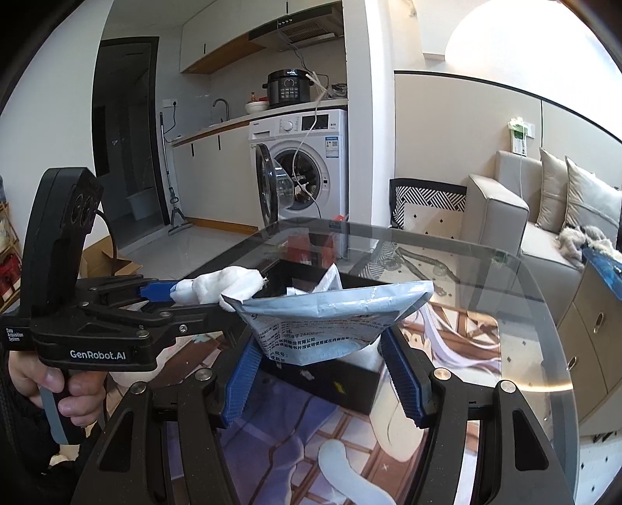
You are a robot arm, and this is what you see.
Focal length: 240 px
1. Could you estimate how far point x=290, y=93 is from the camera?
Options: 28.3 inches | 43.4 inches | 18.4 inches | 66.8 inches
43.4 inches
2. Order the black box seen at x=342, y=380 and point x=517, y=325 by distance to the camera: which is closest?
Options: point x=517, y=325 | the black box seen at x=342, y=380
the black box seen at x=342, y=380
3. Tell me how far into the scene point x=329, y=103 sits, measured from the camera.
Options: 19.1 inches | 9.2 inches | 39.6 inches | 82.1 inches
39.6 inches
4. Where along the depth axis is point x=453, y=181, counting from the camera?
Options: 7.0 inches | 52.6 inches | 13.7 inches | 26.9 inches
52.6 inches
